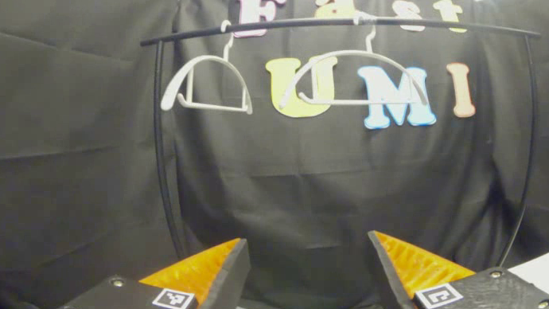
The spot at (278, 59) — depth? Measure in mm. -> 1130 mm.
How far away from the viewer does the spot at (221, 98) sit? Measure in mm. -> 1218 mm.
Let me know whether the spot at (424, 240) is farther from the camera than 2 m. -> No.
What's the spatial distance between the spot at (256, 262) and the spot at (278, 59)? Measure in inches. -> 45.5 in.
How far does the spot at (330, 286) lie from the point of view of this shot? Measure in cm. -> 117.6 cm.
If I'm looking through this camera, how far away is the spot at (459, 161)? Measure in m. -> 0.981 m.
